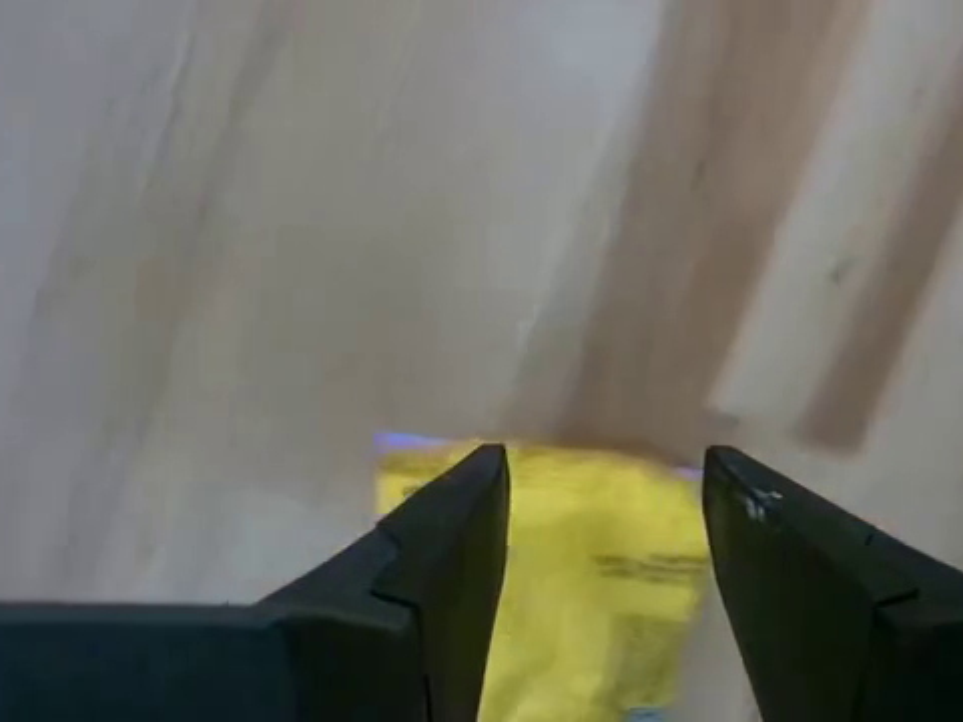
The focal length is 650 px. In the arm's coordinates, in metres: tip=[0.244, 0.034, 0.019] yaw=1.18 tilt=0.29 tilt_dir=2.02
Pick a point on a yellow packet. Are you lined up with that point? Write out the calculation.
Yellow packet: pixel (600, 542)
Where the gripper would land: (573, 436)
Offset right in the image ≈ 0.004 m
Offset up in the image ≈ -0.020 m
Image right, in the arm's axes = (cos(yaw), sin(yaw)) = (cos(1.18), sin(1.18)) = (0.381, 0.925)
Image up, in the arm's axes = (-sin(yaw), cos(yaw)) = (-0.925, 0.381)
Move = offset right * image right + offset up * image up = 0.004 * (0.381, 0.925) + (-0.020) * (-0.925, 0.381) = (0.020, -0.004) m
Goal = tip + move = (0.244, 0.034) + (0.020, -0.004) = (0.264, 0.030) m
Distance to move = sqrt(0.020^2 + (-0.004)^2) = 0.02040 m
Lined up (within 0.02 m)? 0.02040 >= 0.02, so no
